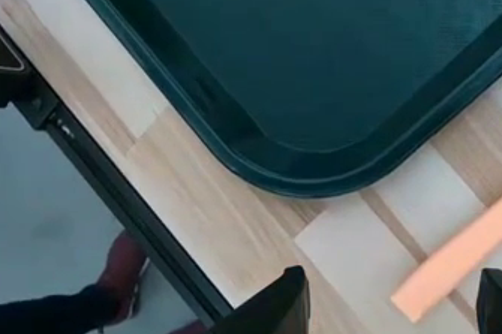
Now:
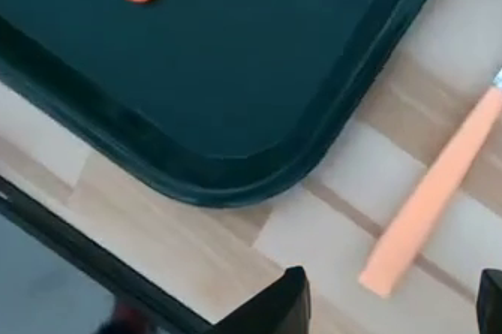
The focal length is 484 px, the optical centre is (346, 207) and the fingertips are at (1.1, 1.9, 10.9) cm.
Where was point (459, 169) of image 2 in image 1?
out of view
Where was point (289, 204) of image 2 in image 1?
[342, 209]
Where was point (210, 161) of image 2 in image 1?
[276, 146]
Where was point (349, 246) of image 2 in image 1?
[390, 264]
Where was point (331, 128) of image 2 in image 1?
[407, 146]
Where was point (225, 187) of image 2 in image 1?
[284, 175]
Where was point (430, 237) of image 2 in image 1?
[470, 274]
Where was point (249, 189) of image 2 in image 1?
[307, 183]
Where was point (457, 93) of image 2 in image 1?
out of view
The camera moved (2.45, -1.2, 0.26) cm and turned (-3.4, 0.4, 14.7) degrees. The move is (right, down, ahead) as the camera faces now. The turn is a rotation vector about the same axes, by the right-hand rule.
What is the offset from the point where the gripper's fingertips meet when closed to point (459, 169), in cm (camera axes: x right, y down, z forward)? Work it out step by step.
Same point in image 1: out of view, so can't triangulate
Estimated depth ≈ 23.6 cm
Right of the camera = (x - centre x) * depth / focal length = (459 - 346) * 23.6 / 484 = 5.5 cm
Down from the camera = (y - centre y) * depth / focal length = (169 - 207) * 23.6 / 484 = -1.9 cm
From the fingertips = (right, down, depth) - fingertips = (5.5, -1.9, 23.6) - (1.1, 1.9, 10.9) = (4.4, -3.8, 12.7) cm
If I closed now, would that point be between the fingertips? no
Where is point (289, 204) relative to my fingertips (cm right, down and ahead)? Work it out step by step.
Same point in image 1: (342, 209)
Lens distortion: small
Corrected for the turn = (342, 209) rotated by (3.4, -0.4, -14.7) degrees = (336, 182)
Disparity in x = 336 - 289 = 47 px
Pixels from centre = 336 - 346 = -10 px
Depth = (focal length * move right - pixels from centre * move ahead) / disparity = (484 * 2.45 - (-10) * 0.26) / 47 = (1185.8 - (-2.6)) / 47 = 1188.4 / 47 = 25.3 cm
Right of the camera = (x - centre x) * depth / focal length = (289 - 346) * 25.3 / 484 = -3.0 cm
Down from the camera = (y - centre y) * depth / focal length = (204 - 207) * 25.3 / 484 = -0.2 cm
From the fingertips = (right, down, depth) - fingertips = (-3.0, -0.2, 25.3) - (1.1, 1.9, 10.9) = (-4.1, -2.1, 14.4) cm
If I closed now, would that point be between the fingertips? no
